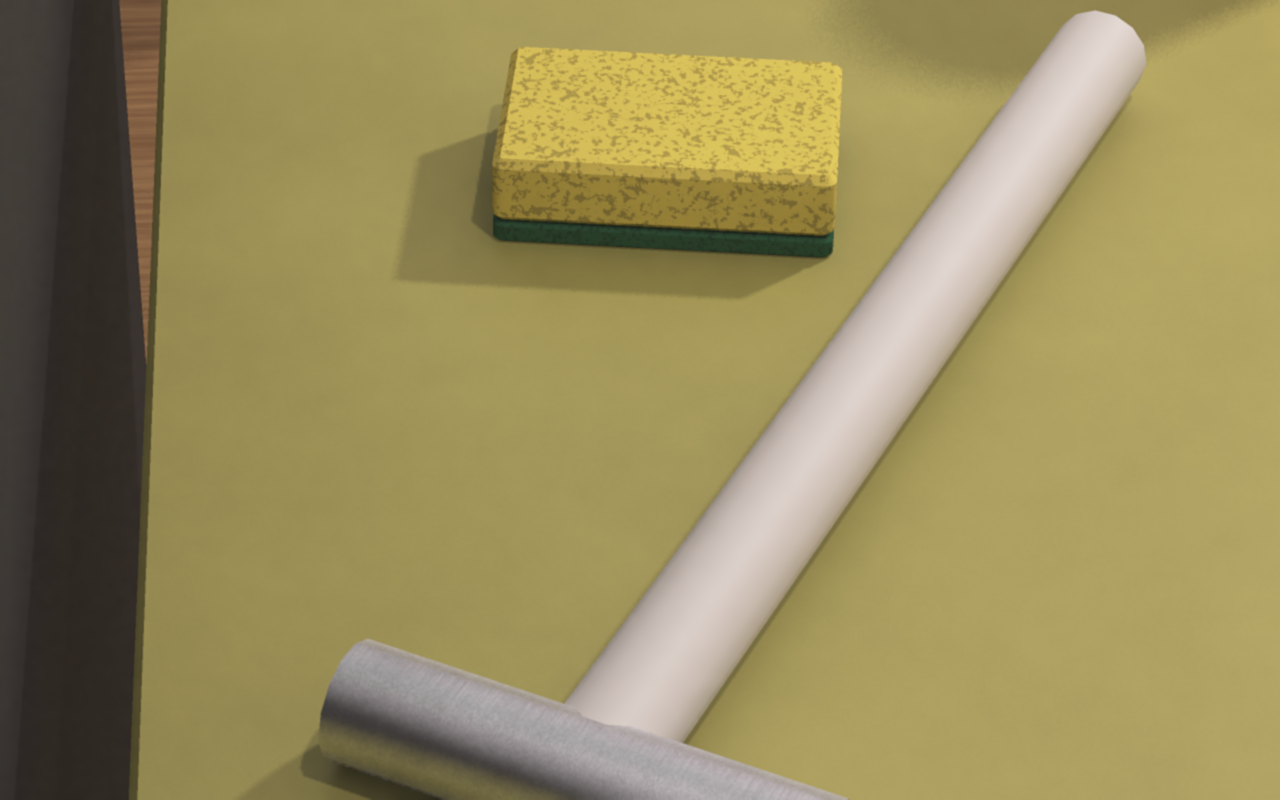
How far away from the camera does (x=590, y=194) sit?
38.20 inches

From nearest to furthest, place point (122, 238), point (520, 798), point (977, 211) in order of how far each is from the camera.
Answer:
point (520, 798) → point (977, 211) → point (122, 238)

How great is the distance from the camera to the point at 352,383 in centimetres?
93.4

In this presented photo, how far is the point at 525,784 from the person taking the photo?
797 millimetres

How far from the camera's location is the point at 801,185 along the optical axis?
96.4cm

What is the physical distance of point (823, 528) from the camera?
872mm

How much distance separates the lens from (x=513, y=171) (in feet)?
3.175

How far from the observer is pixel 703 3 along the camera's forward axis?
1.073 m

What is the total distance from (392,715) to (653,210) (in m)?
0.206

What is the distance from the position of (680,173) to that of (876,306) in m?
0.073

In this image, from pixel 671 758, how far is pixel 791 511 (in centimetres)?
8.8

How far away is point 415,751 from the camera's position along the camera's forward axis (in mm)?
806

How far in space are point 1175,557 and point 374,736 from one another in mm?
196

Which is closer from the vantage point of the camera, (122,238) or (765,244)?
(765,244)

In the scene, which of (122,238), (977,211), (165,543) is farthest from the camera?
(122,238)

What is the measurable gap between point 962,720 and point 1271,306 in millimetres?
176

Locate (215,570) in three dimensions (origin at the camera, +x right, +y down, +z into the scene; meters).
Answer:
(-0.095, 0.038, 0.878)

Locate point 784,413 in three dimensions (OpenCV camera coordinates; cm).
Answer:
(3.3, 0.3, 89.0)

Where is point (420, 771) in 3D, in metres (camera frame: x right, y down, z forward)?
(-0.045, 0.077, 0.807)

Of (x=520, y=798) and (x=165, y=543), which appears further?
(x=165, y=543)

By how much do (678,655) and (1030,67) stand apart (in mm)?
286

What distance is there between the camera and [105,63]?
124.9cm

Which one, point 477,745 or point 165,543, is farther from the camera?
point 165,543
